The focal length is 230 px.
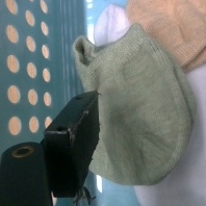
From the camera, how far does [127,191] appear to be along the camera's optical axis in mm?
150

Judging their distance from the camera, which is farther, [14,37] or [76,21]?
[76,21]

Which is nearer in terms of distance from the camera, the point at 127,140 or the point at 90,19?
the point at 127,140

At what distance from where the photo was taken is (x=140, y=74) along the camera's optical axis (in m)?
0.09

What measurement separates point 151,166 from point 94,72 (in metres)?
0.05

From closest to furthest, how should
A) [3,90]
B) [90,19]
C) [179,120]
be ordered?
[179,120] → [3,90] → [90,19]

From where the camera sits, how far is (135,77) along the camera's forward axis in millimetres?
95

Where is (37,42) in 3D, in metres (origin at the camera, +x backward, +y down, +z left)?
(-0.139, -0.036, 0.037)

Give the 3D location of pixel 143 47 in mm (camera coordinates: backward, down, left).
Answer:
(-91, -23, -17)

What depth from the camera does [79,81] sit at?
0.16 metres

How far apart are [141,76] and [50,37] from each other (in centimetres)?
8.4

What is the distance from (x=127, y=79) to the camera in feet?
0.32

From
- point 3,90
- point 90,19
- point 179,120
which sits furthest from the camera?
point 90,19

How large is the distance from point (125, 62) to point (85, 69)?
1.9 cm

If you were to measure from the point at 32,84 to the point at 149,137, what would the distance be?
73mm

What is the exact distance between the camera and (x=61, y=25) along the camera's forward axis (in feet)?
0.54

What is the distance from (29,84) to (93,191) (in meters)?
0.08

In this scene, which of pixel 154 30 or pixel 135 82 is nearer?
pixel 135 82

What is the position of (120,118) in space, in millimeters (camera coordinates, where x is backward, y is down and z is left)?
(-100, 7, -8)

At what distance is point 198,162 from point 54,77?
0.338ft

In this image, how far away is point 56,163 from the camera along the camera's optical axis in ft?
0.23

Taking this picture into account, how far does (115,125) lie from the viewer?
0.332 feet

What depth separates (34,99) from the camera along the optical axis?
0.13 meters
